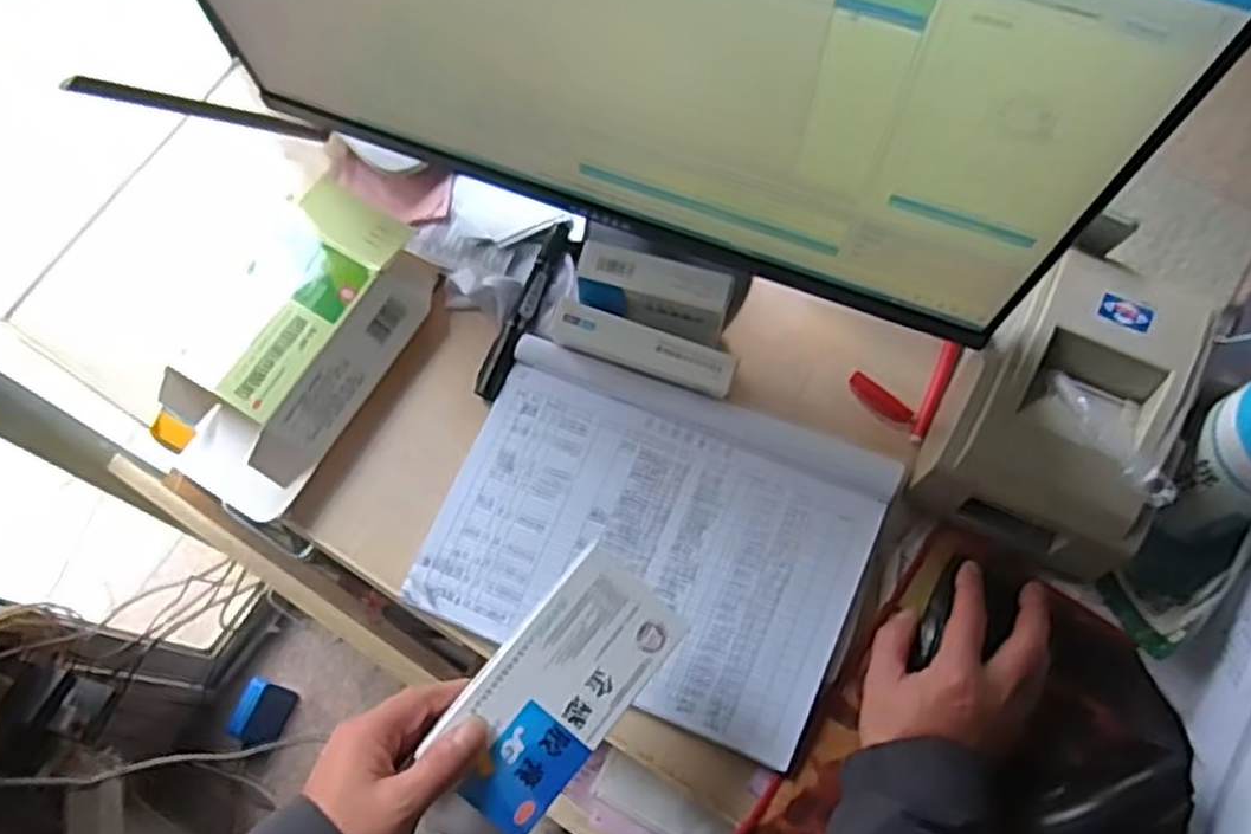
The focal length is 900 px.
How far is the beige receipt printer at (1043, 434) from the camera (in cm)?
58.3
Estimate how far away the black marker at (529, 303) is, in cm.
67.4
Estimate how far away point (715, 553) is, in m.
0.612
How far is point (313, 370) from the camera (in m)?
0.630
